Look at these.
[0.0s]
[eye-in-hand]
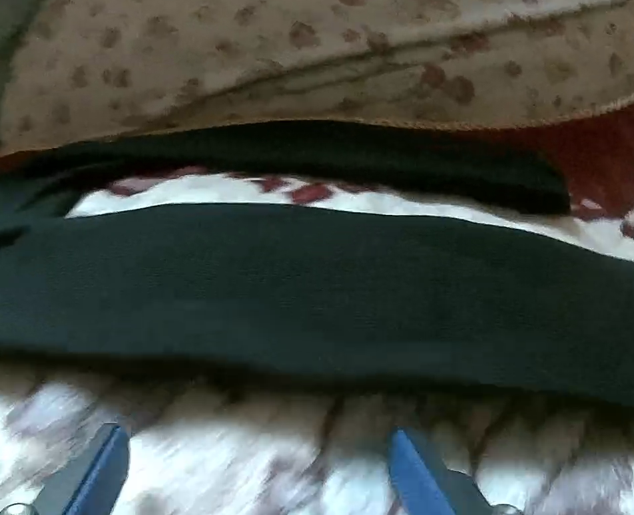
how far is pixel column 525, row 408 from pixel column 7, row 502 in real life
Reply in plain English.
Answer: A string stretched from pixel column 7, row 502 to pixel column 525, row 408 would measure 20.0 centimeters.
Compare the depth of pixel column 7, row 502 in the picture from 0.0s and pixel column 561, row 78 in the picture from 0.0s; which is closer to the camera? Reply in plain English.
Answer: Of pixel column 7, row 502 in the picture from 0.0s and pixel column 561, row 78 in the picture from 0.0s, the shallower in depth is pixel column 7, row 502 in the picture from 0.0s.
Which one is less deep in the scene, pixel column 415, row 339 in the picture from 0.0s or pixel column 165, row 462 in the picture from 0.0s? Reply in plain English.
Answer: Comparing pixel column 415, row 339 in the picture from 0.0s with pixel column 165, row 462 in the picture from 0.0s, the nearer to the camera is pixel column 165, row 462 in the picture from 0.0s.
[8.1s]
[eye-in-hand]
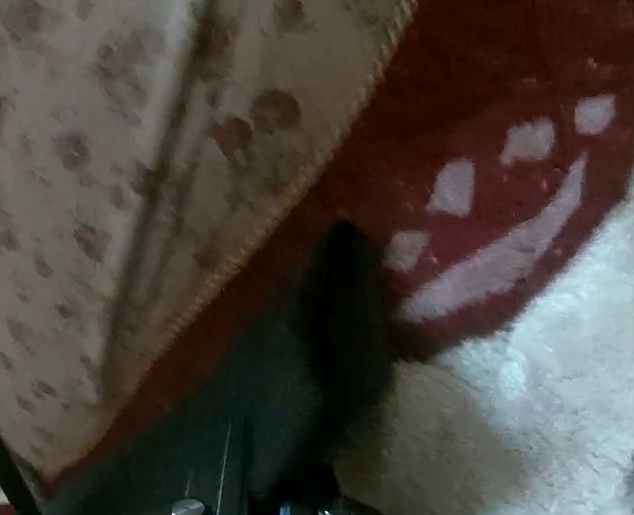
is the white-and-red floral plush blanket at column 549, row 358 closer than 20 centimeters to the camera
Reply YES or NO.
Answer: YES.
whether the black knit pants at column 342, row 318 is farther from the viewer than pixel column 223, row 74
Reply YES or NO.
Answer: NO.
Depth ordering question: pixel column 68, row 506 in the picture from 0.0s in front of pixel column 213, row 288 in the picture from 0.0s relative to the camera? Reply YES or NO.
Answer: YES.
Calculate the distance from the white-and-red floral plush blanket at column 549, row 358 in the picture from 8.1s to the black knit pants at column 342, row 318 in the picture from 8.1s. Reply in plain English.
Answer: The white-and-red floral plush blanket at column 549, row 358 in the picture from 8.1s and the black knit pants at column 342, row 318 in the picture from 8.1s are 6.8 centimeters apart.
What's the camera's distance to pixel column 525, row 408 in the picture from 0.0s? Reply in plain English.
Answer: In camera coordinates, pixel column 525, row 408 in the picture from 0.0s has a depth of 12.9 centimeters.
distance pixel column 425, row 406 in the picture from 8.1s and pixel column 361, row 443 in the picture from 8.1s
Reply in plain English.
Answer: Going straight from pixel column 425, row 406 in the picture from 8.1s to pixel column 361, row 443 in the picture from 8.1s covers 2.4 centimeters.
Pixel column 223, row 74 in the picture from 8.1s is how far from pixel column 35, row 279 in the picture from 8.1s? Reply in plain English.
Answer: The segment joining pixel column 35, row 279 in the picture from 8.1s and pixel column 223, row 74 in the picture from 8.1s has a length of 21.9 centimeters.
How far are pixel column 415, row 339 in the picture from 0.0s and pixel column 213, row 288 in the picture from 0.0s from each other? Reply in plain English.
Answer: In the real scene, pixel column 415, row 339 in the picture from 0.0s and pixel column 213, row 288 in the picture from 0.0s are separated by 7.9 centimeters, point to point.
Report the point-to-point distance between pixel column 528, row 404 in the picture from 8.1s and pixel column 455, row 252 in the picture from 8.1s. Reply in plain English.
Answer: Pixel column 528, row 404 in the picture from 8.1s and pixel column 455, row 252 in the picture from 8.1s sit about 5.5 centimeters from each other.
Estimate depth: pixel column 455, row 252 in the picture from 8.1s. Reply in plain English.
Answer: Looking through the camera, pixel column 455, row 252 in the picture from 8.1s is about 12.5 centimeters away.
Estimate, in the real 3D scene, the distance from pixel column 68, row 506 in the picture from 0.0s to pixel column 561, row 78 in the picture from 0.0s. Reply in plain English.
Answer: Between pixel column 68, row 506 in the picture from 0.0s and pixel column 561, row 78 in the picture from 0.0s, the distance is 41.7 centimeters.
